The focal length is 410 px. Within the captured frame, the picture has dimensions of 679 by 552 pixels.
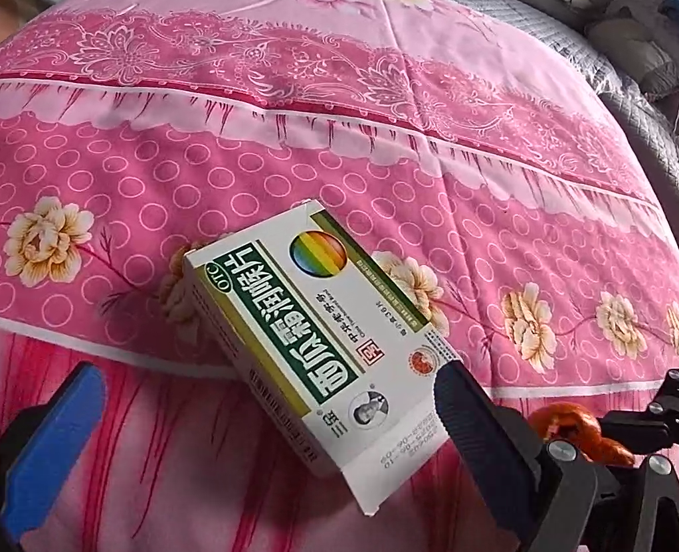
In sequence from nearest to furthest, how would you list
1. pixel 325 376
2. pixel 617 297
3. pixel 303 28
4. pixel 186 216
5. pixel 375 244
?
pixel 325 376 → pixel 186 216 → pixel 375 244 → pixel 617 297 → pixel 303 28

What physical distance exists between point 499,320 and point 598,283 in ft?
0.36

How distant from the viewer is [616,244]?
27.7cm

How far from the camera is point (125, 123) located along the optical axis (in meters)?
0.21

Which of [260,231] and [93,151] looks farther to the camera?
[93,151]

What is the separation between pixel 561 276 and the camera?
24.0 centimetres

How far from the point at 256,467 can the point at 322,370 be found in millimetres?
44

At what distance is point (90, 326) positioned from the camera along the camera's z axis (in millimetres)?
143

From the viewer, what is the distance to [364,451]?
4.93 inches

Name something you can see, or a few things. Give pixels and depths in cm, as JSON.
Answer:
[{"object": "pink flowered quilt", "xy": [273, 135], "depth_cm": 23.4}, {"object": "green-and-white medicine box", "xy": [326, 348], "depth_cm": 14.1}]

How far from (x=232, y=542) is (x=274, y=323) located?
8.2 centimetres

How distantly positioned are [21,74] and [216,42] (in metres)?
0.16

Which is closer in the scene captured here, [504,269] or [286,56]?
[504,269]

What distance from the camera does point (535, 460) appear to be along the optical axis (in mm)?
76

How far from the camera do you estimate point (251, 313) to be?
0.14 m

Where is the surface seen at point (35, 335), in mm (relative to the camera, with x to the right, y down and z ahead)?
(-122, 27, 132)

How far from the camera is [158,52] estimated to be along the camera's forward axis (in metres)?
0.26

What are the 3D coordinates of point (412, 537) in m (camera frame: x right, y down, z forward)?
(0.032, 0.100, 0.133)
